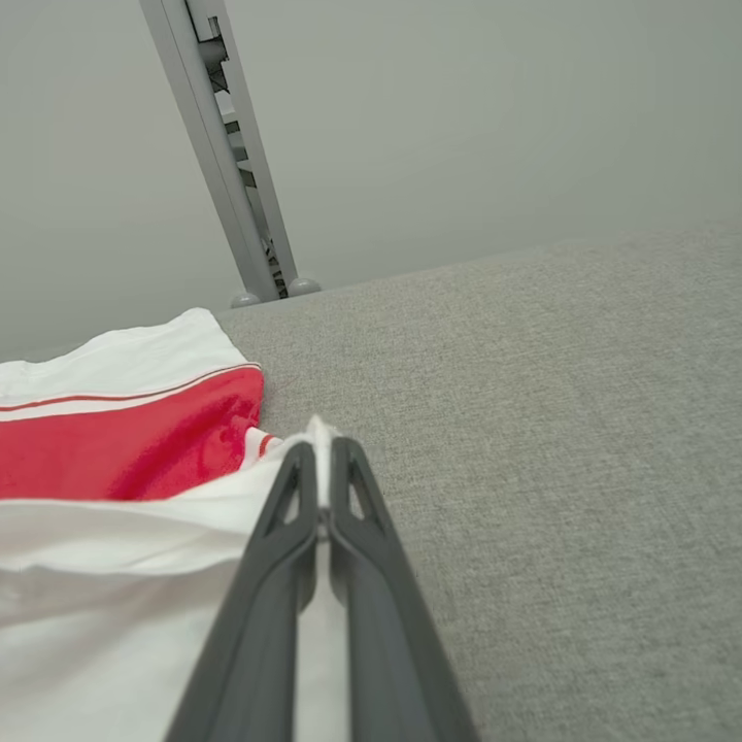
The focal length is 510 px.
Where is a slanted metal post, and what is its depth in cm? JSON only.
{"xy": [226, 156], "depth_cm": 52.5}
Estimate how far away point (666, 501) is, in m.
0.15
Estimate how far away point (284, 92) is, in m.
0.49
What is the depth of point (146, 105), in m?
0.49
